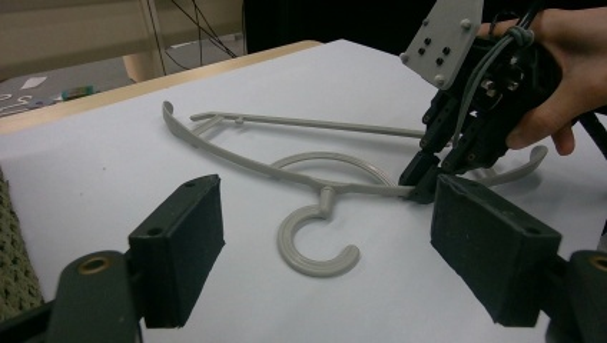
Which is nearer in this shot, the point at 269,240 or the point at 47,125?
the point at 269,240

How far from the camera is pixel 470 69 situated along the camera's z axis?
0.218 metres

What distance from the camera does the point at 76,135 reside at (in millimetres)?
350

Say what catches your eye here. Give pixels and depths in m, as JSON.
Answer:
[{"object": "board", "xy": [319, 247], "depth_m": 0.240}]

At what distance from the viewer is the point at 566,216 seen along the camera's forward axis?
27.8 cm

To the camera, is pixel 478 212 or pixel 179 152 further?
pixel 179 152

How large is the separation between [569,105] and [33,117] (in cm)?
57.9

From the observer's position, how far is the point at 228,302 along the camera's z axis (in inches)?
8.00

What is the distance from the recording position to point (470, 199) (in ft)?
0.271

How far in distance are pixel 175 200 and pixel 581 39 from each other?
266 mm

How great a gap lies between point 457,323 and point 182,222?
19.9 cm

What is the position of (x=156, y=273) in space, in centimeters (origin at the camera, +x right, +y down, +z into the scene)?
(-3.2, 2.2, 6.7)

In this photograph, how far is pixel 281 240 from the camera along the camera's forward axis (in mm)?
239

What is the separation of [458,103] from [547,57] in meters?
0.063

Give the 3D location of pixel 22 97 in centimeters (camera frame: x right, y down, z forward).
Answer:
(-161.4, -42.5, 176.7)

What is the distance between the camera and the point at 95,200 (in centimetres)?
27.0

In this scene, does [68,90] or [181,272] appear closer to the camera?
[181,272]

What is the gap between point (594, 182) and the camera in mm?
318
